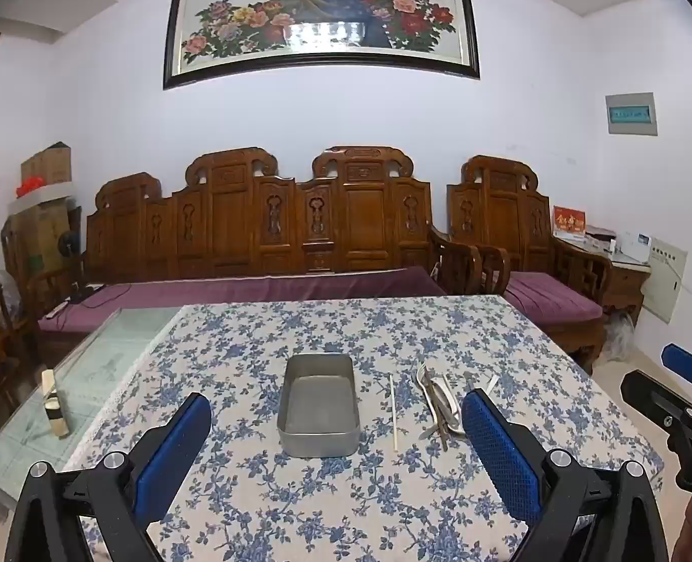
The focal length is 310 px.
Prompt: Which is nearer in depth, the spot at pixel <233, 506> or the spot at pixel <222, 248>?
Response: the spot at pixel <233, 506>

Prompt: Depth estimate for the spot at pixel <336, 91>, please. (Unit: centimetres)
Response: 143 centimetres

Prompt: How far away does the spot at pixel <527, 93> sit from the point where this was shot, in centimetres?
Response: 142 centimetres

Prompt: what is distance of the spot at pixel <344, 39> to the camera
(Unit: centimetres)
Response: 132 centimetres

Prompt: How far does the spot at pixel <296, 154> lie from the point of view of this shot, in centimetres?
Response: 152 centimetres

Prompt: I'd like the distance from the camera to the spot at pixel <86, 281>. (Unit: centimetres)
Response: 149 centimetres

